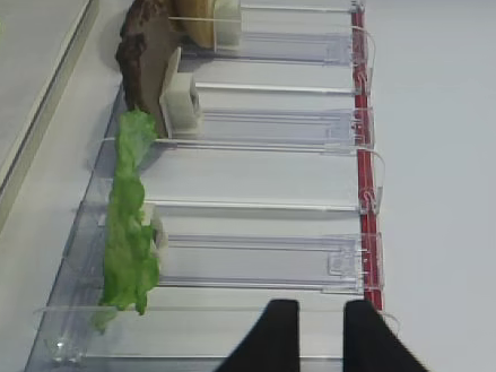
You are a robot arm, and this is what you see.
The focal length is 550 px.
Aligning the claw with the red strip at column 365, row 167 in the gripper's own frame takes 3.1 centimetres right and 4.5 centimetres down.
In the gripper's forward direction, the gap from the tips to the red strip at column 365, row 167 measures 26.9 centimetres.
